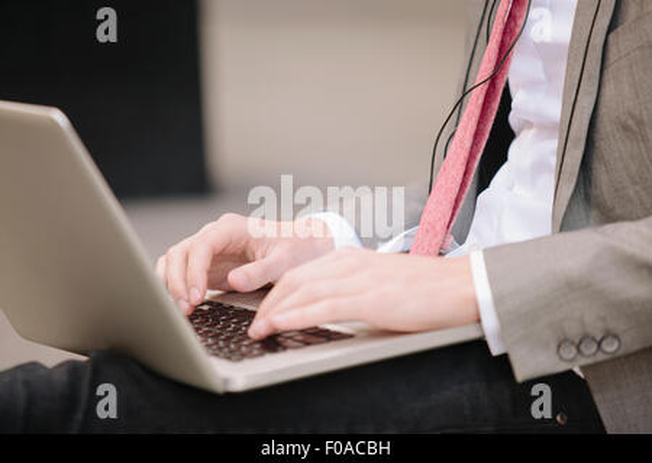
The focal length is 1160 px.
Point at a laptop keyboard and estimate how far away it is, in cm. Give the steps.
Position in the image: (236, 339)
Endpoints: (190, 323), (351, 336)
Apparent size = sqrt((351 - 190)^2 + (336 - 323)^2) = 162 px
Physical size ≈ 14.2 cm
Distance from the camera = focal length * physical size / apparent size = 1160 * 14.2 / 162 = 101.7 cm
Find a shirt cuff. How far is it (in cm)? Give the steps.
Position in the image: (486, 304)
Endpoints: (474, 251), (497, 355)
Apparent size = sqrt((497 - 474)^2 + (355 - 251)^2) = 107 px
Physical size ≈ 8.9 cm
Distance from the camera = focal length * physical size / apparent size = 1160 * 8.9 / 107 = 96.5 cm
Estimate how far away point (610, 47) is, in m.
1.080
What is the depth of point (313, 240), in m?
1.301
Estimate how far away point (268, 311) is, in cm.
97.3
